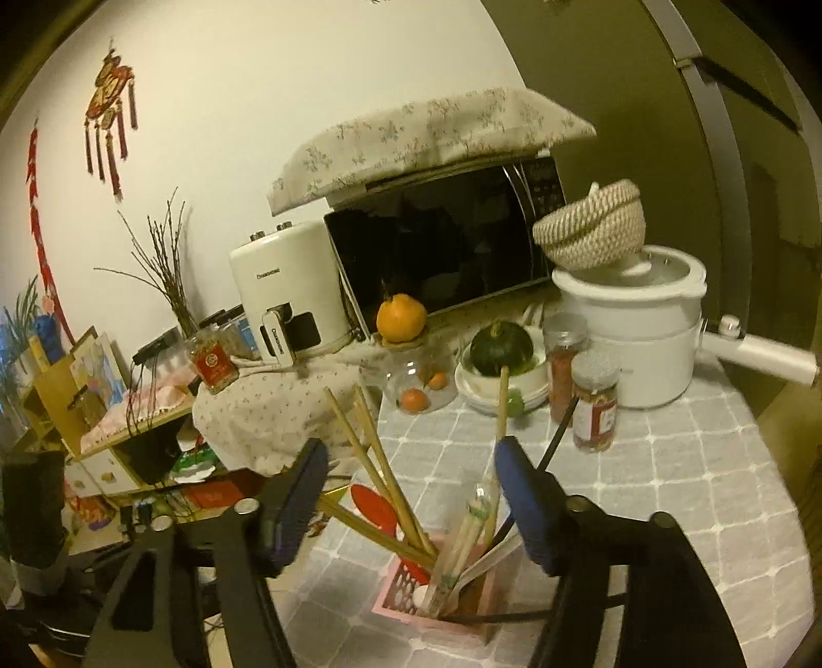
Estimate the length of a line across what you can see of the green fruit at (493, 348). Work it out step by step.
Actual span: about 9.5 cm
Edge pixels: (470, 348), (533, 348)
Span in the image = 533 - 470 = 63 px
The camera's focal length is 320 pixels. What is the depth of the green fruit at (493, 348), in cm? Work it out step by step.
Depth = focal length * actual span / span in the image = 320 * 9.5 / 63 = 48.3 cm
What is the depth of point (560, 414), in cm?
38.4
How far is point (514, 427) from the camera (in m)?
0.427
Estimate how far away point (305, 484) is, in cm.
9.3
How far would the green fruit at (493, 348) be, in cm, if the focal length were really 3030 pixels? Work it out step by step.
Depth = focal length * actual span / span in the image = 3030 * 9.5 / 63 = 456.9 cm
